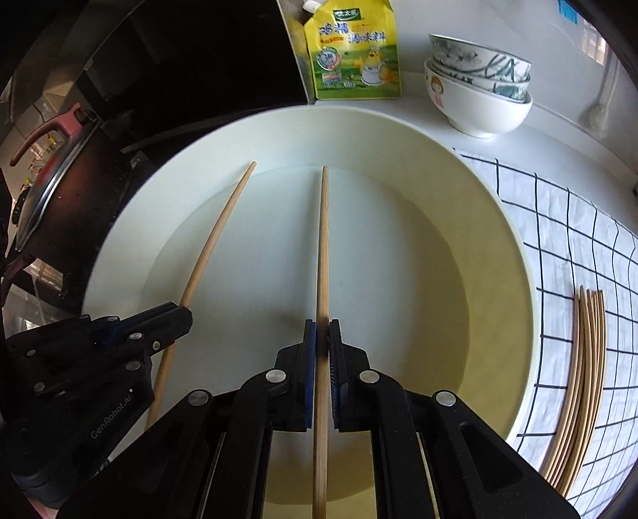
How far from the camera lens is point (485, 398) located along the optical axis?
83 millimetres

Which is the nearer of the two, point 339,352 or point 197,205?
point 339,352

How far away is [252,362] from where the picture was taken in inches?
5.56

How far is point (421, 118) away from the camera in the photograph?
248 millimetres

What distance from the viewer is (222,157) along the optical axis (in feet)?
0.604

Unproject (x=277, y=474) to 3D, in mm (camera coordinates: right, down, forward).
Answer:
(-26, 121, 109)

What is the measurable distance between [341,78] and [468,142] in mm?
190

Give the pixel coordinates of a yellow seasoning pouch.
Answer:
(352, 56)

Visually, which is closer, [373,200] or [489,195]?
[489,195]

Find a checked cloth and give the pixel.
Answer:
(558, 223)

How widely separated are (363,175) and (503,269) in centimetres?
12.7

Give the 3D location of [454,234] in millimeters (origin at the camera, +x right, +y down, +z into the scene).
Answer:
(84, -24, 136)

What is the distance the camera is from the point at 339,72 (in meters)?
0.254

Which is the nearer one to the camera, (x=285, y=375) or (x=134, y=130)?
(x=285, y=375)

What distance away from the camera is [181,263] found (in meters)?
0.185

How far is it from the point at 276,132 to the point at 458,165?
0.452ft

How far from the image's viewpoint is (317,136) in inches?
6.70

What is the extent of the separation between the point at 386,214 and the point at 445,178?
0.052 m

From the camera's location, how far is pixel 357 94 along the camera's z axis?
0.910 ft
